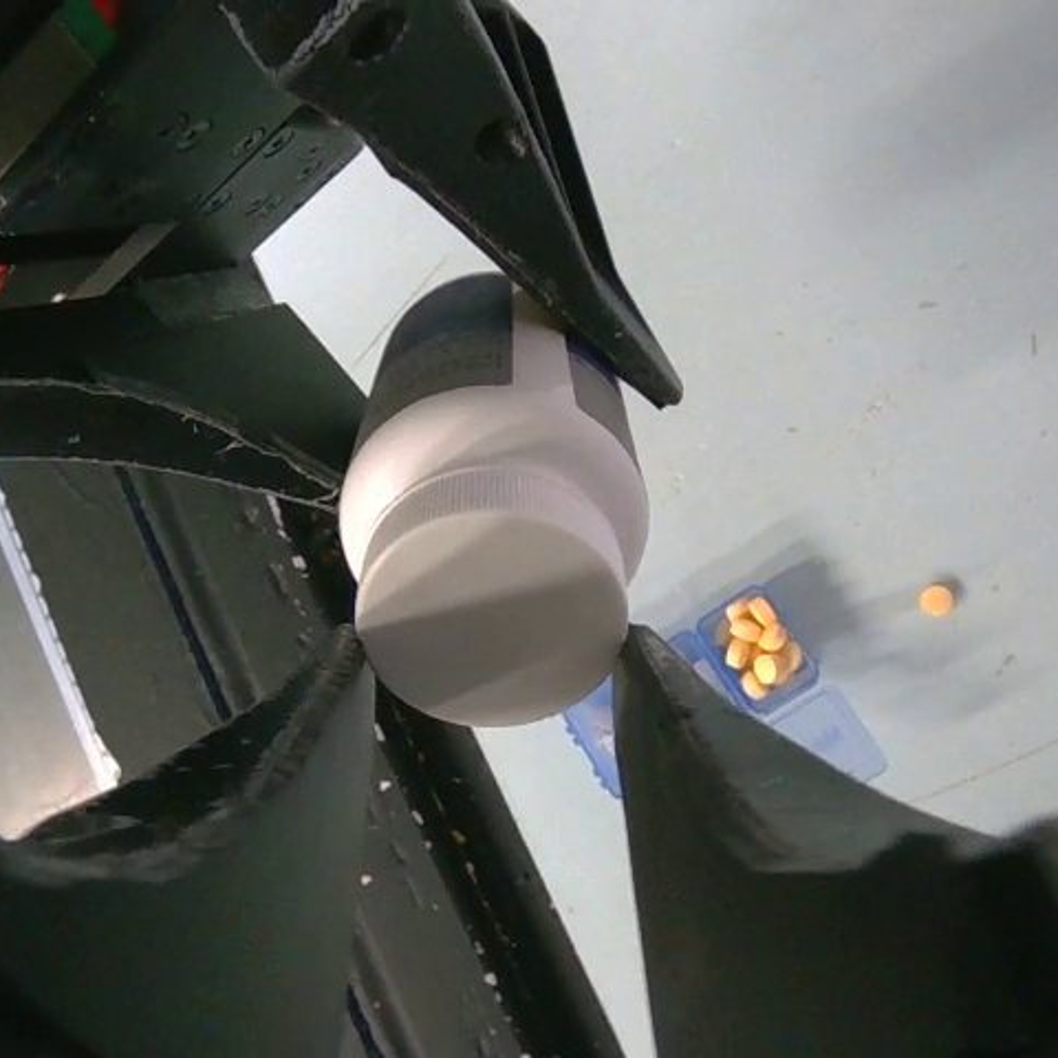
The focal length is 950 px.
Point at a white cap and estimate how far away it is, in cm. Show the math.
Position in the image: (494, 583)
Edge pixels: (358, 596), (624, 596)
Size in pixels = 624 - 358 = 266 px
Real size ≈ 3.7 cm
Depth = focal length × real size / size in pixels = 950 × 3.7 / 266 = 13.2 cm
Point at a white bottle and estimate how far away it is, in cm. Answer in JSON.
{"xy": [494, 494], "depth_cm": 12.9}
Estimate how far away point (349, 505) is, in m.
0.15
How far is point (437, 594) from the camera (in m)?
0.13
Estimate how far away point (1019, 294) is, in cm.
32.6
